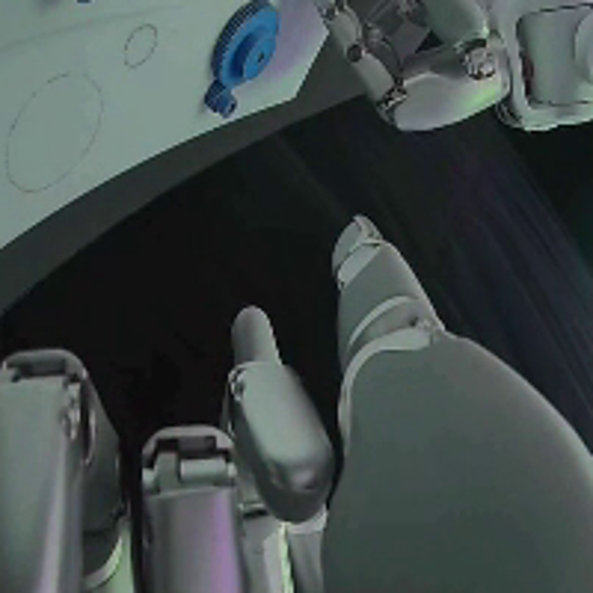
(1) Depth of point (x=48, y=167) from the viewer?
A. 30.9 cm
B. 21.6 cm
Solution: B
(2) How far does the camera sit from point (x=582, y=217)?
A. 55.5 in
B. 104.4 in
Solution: B
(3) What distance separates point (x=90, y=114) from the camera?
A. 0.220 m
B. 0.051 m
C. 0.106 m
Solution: A
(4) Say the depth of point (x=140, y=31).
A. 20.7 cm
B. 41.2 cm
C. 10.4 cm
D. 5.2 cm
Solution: A
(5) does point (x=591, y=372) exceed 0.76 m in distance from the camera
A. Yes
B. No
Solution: A
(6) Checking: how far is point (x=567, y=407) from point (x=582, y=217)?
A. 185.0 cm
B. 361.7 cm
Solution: A
